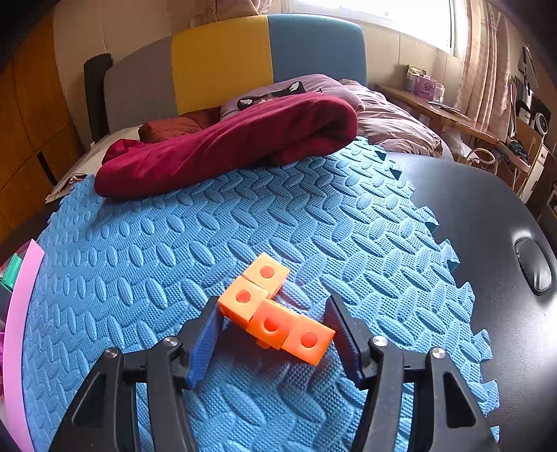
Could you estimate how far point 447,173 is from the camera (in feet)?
0.821

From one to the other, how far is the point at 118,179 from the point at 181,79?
0.690 meters

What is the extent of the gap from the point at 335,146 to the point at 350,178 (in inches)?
1.54

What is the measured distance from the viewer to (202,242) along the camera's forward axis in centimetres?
16.2

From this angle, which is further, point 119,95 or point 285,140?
point 119,95

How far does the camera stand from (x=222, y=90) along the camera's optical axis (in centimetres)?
62.3

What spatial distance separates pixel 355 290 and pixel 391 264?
3.8 centimetres

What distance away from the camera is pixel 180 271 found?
14.5cm

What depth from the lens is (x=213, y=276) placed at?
0.141 m

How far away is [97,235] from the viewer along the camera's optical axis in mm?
178

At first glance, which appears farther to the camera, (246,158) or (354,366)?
(246,158)

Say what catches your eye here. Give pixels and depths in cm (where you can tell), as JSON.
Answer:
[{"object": "black table", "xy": [504, 226]}, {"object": "blue foam mat", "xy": [243, 226], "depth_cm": 17.1}, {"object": "dark red blanket", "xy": [226, 146], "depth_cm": 19.2}]

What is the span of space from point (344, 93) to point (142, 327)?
0.533 m

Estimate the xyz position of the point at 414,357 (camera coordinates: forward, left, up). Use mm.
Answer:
(64, -58, -47)

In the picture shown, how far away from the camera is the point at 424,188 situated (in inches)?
8.12

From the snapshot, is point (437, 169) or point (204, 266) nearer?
point (204, 266)

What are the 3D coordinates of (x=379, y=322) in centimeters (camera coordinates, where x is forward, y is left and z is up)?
(11.4, -6.5, -4.9)

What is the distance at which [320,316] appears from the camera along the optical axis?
120mm
